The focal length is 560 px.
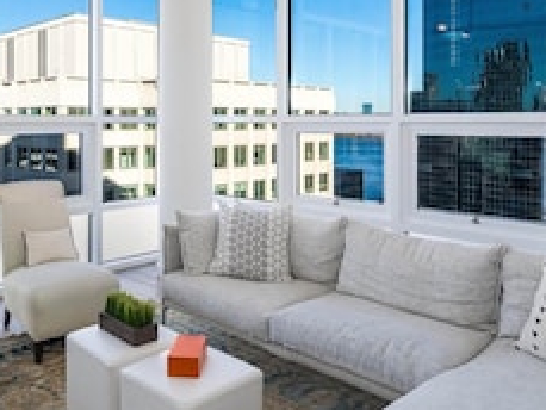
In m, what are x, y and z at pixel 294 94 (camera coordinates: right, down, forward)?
(0.17, -1.08, 5.24)

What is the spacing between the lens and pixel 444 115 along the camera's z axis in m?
4.31

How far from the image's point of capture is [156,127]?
17.7ft

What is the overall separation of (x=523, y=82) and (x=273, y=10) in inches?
92.4

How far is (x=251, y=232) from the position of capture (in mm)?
3724

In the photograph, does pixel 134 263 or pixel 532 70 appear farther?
pixel 134 263

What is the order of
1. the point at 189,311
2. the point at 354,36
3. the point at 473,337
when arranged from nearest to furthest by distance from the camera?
the point at 473,337, the point at 189,311, the point at 354,36

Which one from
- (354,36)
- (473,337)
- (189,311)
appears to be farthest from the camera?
(354,36)

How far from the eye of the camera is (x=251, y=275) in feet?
12.1

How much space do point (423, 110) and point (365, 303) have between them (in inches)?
71.9

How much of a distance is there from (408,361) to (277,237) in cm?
123

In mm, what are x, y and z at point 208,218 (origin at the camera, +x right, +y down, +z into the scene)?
(-473, 62, 3917)

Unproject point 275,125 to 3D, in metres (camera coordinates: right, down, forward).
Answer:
(-0.01, -0.79, 5.31)

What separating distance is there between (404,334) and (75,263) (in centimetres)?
216

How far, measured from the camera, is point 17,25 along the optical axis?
4.31 m

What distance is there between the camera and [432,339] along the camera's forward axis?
2.81 meters

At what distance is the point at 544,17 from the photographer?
3824 millimetres

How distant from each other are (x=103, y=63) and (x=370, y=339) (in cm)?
352

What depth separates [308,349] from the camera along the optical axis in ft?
10.0

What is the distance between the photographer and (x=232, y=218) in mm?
3810

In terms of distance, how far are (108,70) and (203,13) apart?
1109mm

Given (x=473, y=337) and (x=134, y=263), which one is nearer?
(x=473, y=337)

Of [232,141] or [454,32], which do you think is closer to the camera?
[454,32]
